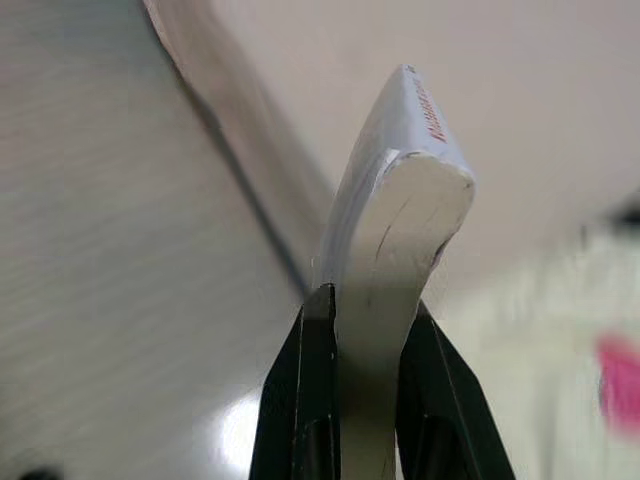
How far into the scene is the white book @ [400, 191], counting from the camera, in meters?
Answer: 0.066 m
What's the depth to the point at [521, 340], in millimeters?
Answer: 316 mm
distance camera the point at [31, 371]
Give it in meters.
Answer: 0.790 m
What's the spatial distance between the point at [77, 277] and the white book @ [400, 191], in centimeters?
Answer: 89.8 cm
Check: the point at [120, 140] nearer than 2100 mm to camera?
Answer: yes
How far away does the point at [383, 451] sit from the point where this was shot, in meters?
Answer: 0.080 m
